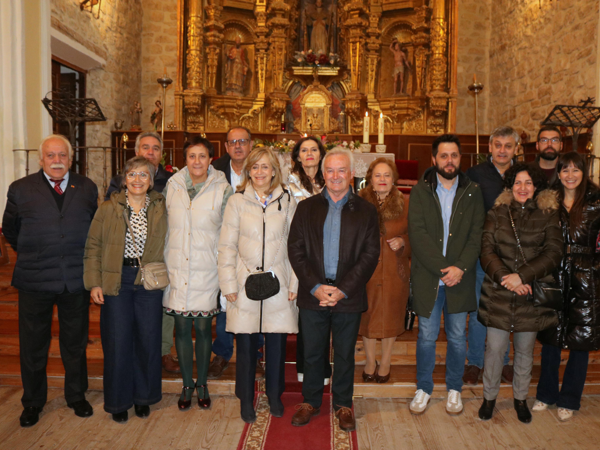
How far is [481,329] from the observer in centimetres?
332

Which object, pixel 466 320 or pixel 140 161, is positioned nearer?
pixel 140 161

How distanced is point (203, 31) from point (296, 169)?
7.07 m

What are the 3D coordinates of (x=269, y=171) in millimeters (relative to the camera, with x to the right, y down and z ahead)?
(-177, -308, 2829)

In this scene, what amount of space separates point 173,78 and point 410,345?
8.29 m

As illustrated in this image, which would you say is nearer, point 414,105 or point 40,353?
point 40,353

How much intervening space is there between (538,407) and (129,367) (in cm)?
257

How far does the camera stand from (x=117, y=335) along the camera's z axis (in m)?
2.88

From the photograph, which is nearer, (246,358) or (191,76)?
(246,358)

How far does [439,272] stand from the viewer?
288 centimetres

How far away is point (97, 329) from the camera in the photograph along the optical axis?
13.3 feet

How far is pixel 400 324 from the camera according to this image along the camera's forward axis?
10.5 ft

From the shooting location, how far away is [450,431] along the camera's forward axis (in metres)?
2.86

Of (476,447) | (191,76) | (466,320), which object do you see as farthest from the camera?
(191,76)

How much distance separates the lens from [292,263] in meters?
2.76

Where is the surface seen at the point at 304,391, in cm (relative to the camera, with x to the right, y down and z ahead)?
(3, 100, 295)

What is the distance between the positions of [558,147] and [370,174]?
1402 mm

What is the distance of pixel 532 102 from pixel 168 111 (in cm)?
699

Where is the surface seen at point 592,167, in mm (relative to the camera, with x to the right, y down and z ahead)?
(3038, -597, 4984)

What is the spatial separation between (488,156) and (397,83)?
20.7 ft

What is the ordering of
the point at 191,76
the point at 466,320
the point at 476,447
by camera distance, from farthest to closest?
the point at 191,76, the point at 466,320, the point at 476,447

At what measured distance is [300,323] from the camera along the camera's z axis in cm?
298

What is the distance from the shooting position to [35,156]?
18.6 ft
